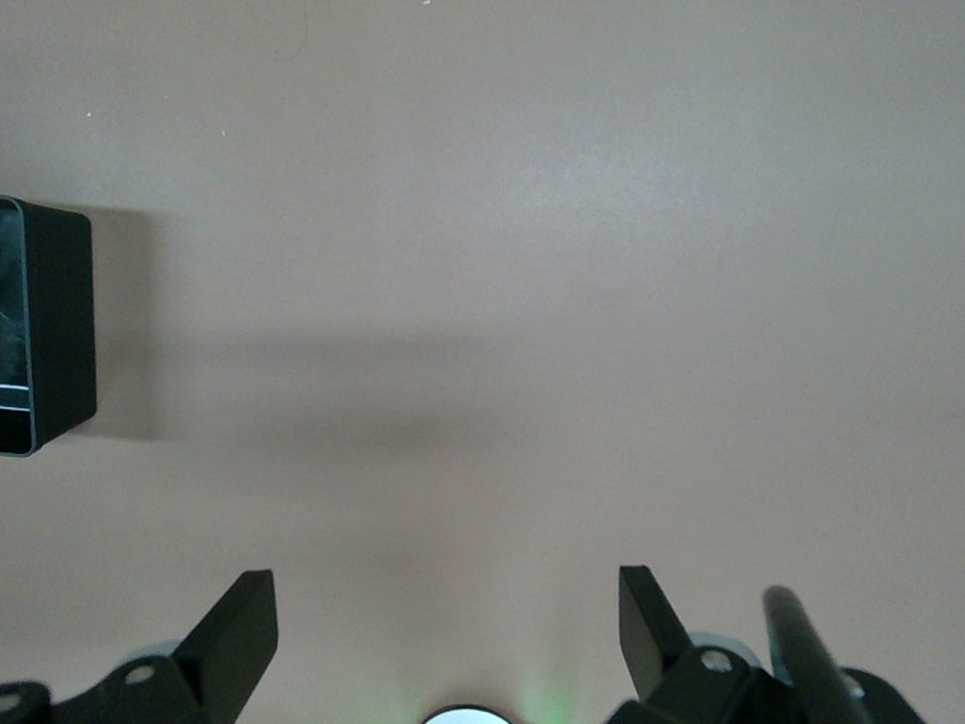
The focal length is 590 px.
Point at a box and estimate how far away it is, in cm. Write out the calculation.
Position in the image: (45, 325)
Endpoints: (48, 207), (48, 442)
Size in the image = 442 - 207 = 235 px
True size ~ 22.5 cm
Distance = focal length * true size / size in the image = 590 * 22.5 / 235 = 56.5 cm
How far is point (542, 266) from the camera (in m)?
0.61
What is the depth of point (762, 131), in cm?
57.7
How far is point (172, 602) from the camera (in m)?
0.70
